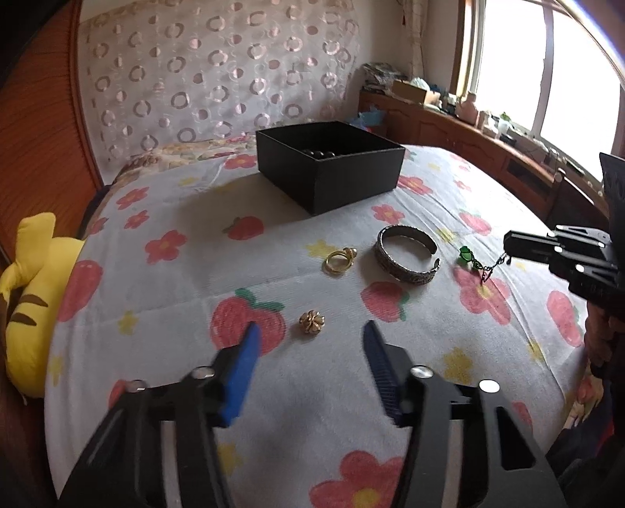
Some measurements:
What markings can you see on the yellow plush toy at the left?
It has dark brown stripes on its yellow body.
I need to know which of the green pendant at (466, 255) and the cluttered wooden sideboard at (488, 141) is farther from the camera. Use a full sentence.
Of the green pendant at (466, 255) and the cluttered wooden sideboard at (488, 141), the more distant from the viewpoint is the cluttered wooden sideboard.
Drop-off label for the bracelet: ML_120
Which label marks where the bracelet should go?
The bracelet should go to the spot labeled ML_120.
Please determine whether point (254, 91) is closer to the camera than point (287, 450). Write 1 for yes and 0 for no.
0
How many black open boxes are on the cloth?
Just one.
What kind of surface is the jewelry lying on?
It is lying on a white cloth printed with strawberries and flowers.
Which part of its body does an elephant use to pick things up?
Its trunk.
